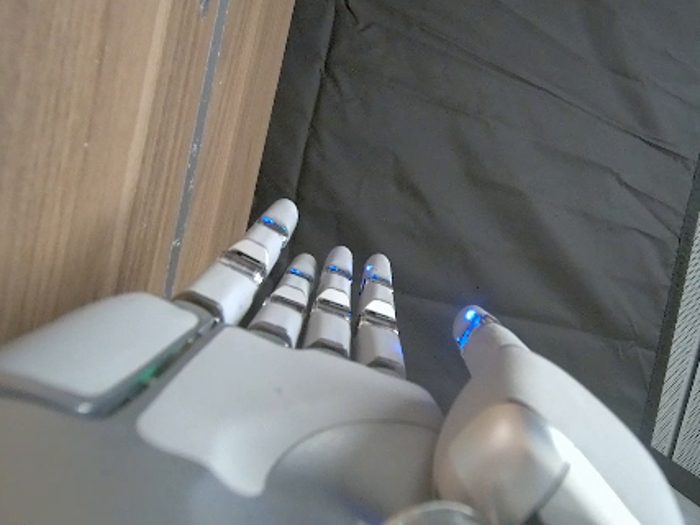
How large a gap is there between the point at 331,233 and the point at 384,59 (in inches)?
10.19

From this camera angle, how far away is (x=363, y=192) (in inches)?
21.95

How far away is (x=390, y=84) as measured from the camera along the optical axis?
556mm

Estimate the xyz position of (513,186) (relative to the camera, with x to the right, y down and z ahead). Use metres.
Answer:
(0.283, -0.121, 0.591)

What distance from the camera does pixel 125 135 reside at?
0.18 meters

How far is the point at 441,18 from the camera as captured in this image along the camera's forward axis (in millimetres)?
562

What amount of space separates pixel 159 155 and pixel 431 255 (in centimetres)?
43.4

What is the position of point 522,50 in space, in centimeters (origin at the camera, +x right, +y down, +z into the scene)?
(29.3, -33.3, 58.2)

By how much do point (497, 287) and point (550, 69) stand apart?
36.2cm

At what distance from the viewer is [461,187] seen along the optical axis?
0.58 meters

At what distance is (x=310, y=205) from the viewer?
21.58 inches

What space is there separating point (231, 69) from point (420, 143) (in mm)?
334

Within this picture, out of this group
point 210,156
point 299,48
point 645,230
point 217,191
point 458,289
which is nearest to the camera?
point 210,156

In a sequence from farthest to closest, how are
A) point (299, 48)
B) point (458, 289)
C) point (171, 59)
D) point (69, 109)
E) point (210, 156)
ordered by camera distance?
point (458, 289), point (299, 48), point (210, 156), point (171, 59), point (69, 109)

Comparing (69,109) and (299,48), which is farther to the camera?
(299,48)

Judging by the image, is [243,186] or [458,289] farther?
[458,289]

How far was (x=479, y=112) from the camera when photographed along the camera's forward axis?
57.7 cm

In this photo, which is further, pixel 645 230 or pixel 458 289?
pixel 645 230

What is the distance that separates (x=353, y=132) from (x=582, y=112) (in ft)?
1.37

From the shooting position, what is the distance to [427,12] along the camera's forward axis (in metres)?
0.56

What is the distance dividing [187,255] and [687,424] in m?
1.67

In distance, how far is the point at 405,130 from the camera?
56.2 cm

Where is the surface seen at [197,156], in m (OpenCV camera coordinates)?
(-0.107, -0.070, 0.277)
